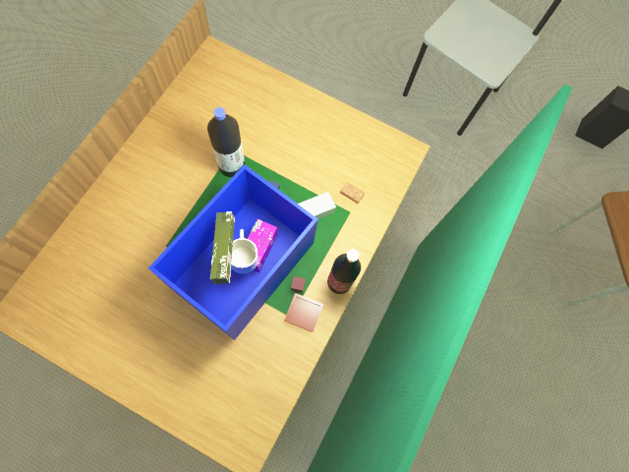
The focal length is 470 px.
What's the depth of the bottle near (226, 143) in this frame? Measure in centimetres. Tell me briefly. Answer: I'd estimate 134 centimetres.
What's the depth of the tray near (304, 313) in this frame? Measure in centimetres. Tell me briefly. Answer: I'd estimate 142 centimetres.
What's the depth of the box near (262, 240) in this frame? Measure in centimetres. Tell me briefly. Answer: I'd estimate 140 centimetres.
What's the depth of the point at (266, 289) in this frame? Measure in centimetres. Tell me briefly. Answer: I'd estimate 130 centimetres.
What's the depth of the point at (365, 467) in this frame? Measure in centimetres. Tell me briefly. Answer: I'd estimate 110 centimetres.
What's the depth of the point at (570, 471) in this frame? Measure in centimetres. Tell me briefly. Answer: I'd estimate 213 centimetres.
